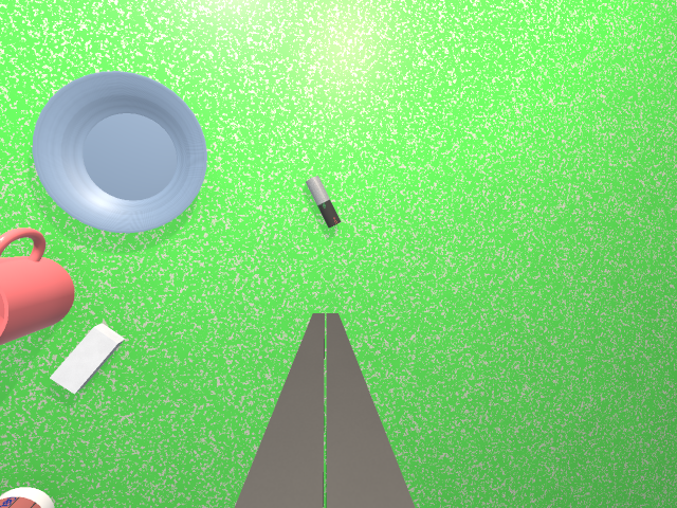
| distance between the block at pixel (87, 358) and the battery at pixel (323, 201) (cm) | 32.5 |
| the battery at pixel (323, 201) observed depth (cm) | 42.3 |
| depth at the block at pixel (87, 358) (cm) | 38.5 |
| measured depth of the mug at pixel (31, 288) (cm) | 33.1 |
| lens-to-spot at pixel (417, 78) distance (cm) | 45.5 |
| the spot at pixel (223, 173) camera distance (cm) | 41.9 |
